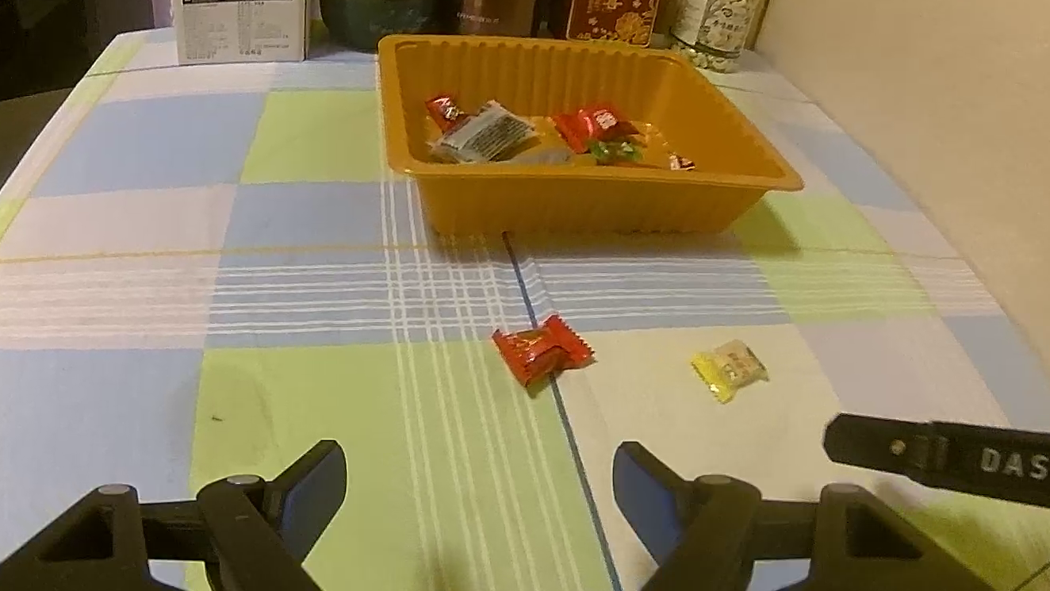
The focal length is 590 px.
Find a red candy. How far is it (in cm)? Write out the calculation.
Position in the image: (542, 350)
Opposite edges: (535, 327), (555, 376)
Size in the image = √((555 - 535)² + (376 - 327)²) = 53 px
Physical size ≈ 2.8 cm
Depth = focal length · physical size / size in the image = 590 · 2.8 / 53 = 31.2 cm
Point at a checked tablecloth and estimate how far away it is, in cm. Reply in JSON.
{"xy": [125, 251], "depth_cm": 31.8}
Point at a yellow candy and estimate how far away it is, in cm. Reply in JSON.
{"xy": [730, 367], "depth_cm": 29.9}
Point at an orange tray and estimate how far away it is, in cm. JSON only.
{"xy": [581, 207], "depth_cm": 35.3}
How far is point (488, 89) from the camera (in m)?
0.468
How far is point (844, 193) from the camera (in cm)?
48.4
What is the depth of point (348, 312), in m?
0.312
